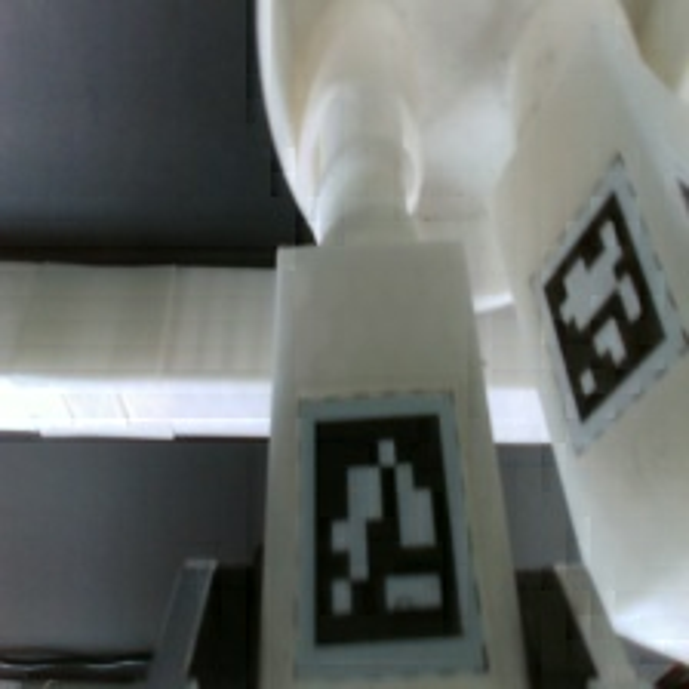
Can you tell how far pixel (23, 226) is from the camera (cm)? Return JSON.
Answer:
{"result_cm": 17.9}
Is pixel (567, 238) at a shallower depth than pixel (158, 106)? Return JSON.
Answer:
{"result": true}
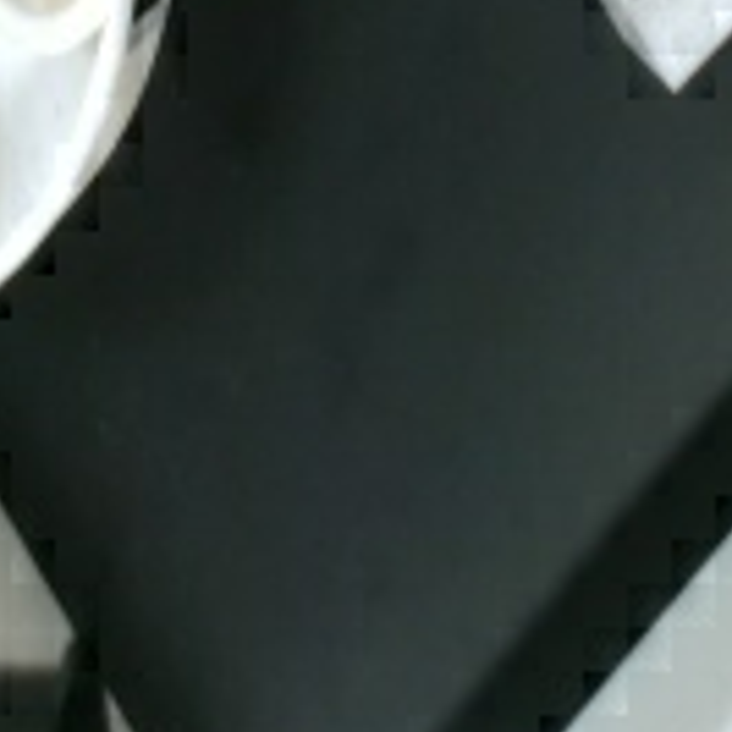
Can you tell how far pixel (377, 630) is from the camera (cm)? Return JSON.
Answer:
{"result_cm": 21.3}
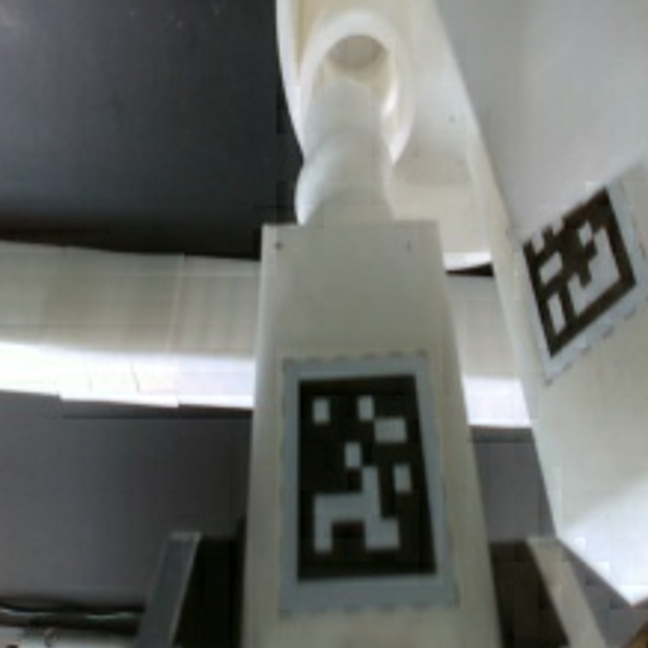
Can you tell how far pixel (587, 215) is from the camera (cm)? Return JSON.
Answer:
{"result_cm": 10.0}
